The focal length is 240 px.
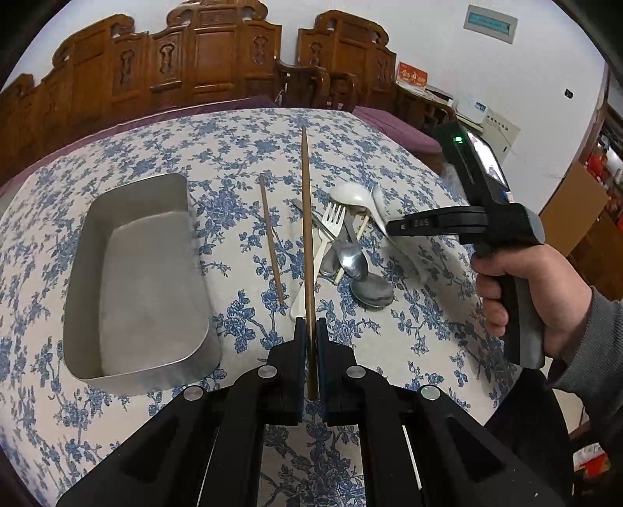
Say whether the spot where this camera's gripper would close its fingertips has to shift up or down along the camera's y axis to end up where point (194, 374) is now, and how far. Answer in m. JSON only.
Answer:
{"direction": "down", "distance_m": 0.041}

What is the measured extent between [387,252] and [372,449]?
0.829ft

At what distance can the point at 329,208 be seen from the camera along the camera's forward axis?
304mm

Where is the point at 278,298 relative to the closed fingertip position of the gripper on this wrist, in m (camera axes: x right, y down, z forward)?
(-0.028, -0.005, 0.080)

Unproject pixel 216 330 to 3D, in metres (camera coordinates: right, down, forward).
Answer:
(-0.077, 0.052, 0.178)

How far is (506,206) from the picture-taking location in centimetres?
12.4

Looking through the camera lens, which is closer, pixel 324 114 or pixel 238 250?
pixel 238 250

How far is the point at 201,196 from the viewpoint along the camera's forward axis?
0.284m

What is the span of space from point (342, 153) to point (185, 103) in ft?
3.278

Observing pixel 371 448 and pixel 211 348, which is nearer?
pixel 371 448

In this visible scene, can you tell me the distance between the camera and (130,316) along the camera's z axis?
0.168 meters

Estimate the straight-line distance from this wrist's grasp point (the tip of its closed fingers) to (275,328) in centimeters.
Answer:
7.3

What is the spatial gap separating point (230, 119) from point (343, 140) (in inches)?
11.12

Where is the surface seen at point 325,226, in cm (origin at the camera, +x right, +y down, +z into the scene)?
(1.7, -4.5, 27.6)

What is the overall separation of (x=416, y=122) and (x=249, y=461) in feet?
5.264

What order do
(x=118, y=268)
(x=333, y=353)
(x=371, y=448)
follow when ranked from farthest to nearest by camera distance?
1. (x=118, y=268)
2. (x=333, y=353)
3. (x=371, y=448)

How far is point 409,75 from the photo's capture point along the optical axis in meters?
1.196

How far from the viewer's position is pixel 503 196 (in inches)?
5.52

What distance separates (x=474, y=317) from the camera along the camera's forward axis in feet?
0.781

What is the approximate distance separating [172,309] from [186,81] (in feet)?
4.025

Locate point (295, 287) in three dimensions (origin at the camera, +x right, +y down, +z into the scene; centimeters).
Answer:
(-1.5, 2.1, 22.5)

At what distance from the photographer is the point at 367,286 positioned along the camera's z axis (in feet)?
0.768

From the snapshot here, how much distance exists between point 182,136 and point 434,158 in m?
1.164

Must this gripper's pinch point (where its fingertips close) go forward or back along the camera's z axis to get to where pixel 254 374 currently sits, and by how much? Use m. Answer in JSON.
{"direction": "back", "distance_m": 0.056}

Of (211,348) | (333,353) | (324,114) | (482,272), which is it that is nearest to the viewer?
(333,353)

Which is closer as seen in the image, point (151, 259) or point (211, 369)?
point (211, 369)

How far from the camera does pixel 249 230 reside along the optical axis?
0.854 feet
